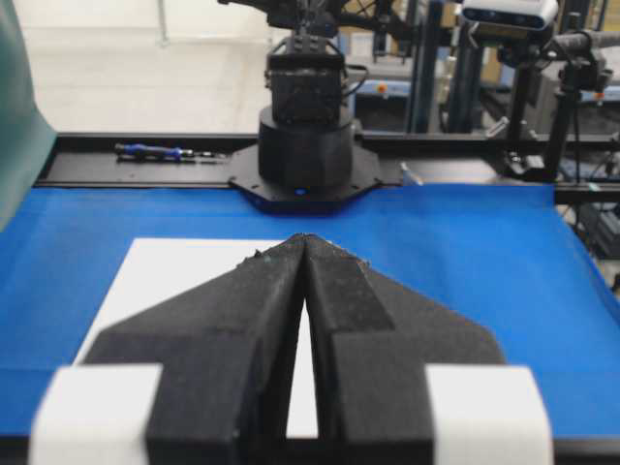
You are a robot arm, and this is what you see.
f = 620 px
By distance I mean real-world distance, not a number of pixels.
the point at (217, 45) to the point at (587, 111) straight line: 234 cm.
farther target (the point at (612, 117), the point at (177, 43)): The point at (177, 43).
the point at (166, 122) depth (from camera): 293 cm.
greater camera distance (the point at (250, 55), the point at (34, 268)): The point at (250, 55).
